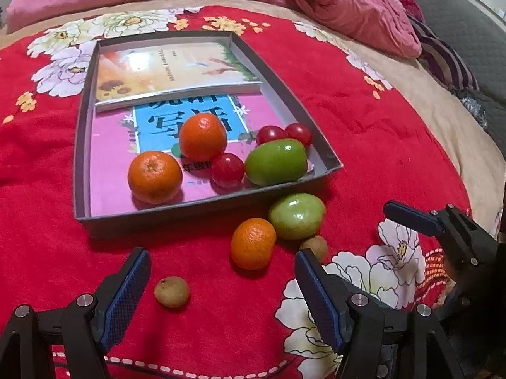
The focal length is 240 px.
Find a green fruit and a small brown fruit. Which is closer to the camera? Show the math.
Green fruit: pixel (276, 162), depth: about 18.0 cm
Small brown fruit: pixel (172, 289), depth: about 14.6 cm
Depths: 14.6 < 18.0
Answer: small brown fruit
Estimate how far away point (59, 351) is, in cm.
11.1
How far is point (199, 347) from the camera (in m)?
0.139
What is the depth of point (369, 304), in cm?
6.9
